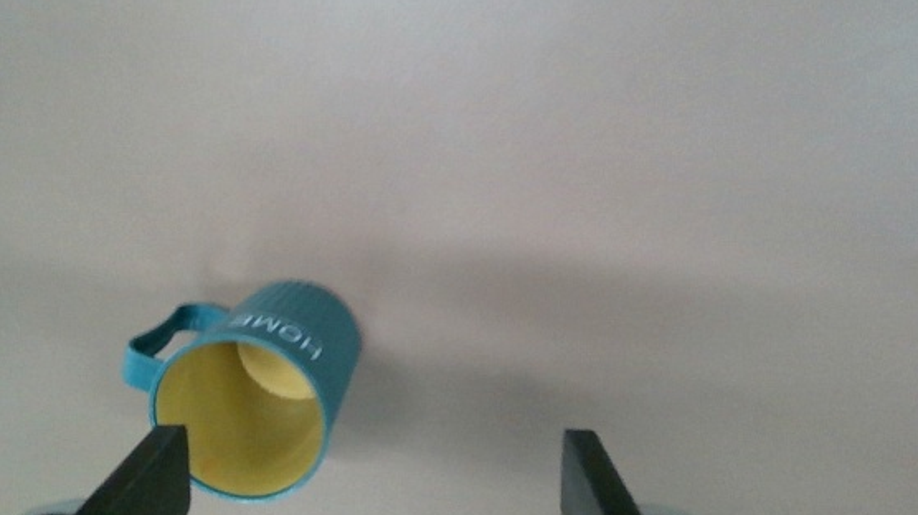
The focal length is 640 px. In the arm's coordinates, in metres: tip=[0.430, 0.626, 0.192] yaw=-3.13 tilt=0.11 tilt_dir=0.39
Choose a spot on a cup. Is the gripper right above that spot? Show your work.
Cup: at (258, 393)
Spot straight below the gripper: (438, 256)
Gap right in the picture ≈ -0.106 m
Gap up in the picture ≈ -0.079 m
Picture right, in the arm's axes = (cos(yaw), sin(yaw)) = (cos(-3.13), sin(-3.13)) = (-1.000, -0.012)
Picture up, in the arm's axes = (-sin(yaw), cos(yaw)) = (0.012, -1.000)
Move = gap right * picture right + gap up * picture up = -0.106 * (-1.000, -0.012) + (-0.079) * (0.012, -1.000) = (0.105, 0.080) m
Target = tip + move = (0.430, 0.626) + (0.105, 0.080) = (0.535, 0.706) m
Length of the move = sqrt(0.105^2 + 0.080^2) = 0.132 m
Lined up (within 0.02 m)? 0.132 >= 0.02, so no
